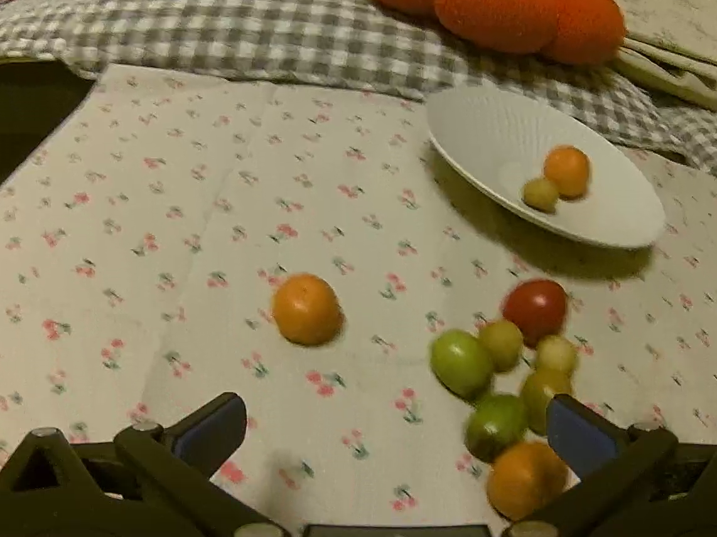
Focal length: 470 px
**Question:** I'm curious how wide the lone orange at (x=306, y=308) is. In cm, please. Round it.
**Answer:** 3 centimeters

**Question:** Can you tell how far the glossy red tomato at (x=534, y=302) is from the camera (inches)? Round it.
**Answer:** 10 inches

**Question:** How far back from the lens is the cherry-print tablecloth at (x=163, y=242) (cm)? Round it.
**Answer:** 26 centimeters

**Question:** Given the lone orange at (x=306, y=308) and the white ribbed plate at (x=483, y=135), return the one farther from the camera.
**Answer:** The white ribbed plate

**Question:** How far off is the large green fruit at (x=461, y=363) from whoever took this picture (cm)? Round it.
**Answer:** 22 centimeters

